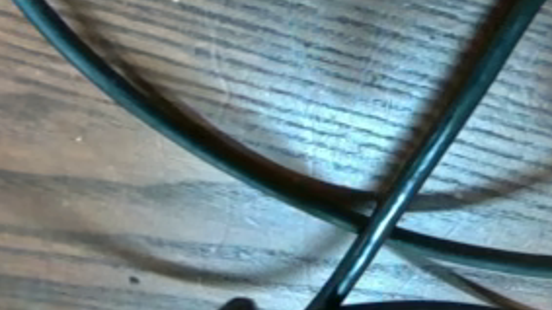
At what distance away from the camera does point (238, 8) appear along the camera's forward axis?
0.111m

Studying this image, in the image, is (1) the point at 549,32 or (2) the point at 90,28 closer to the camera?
(1) the point at 549,32

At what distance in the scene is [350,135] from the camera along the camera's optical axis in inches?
4.72

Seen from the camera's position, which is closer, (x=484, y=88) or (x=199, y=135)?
(x=484, y=88)

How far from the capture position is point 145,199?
0.144m

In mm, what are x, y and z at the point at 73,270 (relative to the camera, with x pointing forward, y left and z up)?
(164, 46, -27)

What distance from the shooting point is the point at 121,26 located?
0.394ft

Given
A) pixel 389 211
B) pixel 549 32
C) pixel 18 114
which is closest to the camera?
pixel 549 32

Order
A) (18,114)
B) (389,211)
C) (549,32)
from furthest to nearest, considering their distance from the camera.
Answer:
1. (18,114)
2. (389,211)
3. (549,32)

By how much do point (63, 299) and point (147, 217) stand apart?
0.040 metres

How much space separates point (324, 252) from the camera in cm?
14.0

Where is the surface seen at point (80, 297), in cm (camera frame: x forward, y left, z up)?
(17.0, 4.5, -3.4)

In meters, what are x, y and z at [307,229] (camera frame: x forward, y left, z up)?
(0.137, -0.007, -0.015)

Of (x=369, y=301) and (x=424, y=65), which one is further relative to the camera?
(x=369, y=301)

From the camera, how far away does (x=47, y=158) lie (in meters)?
0.145

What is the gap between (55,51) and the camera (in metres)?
0.127

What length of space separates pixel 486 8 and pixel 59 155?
9.3 centimetres

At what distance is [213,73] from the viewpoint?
12.1cm

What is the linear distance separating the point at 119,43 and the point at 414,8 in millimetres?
54

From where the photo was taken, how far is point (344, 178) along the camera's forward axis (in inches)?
4.97

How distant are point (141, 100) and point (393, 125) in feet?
0.154
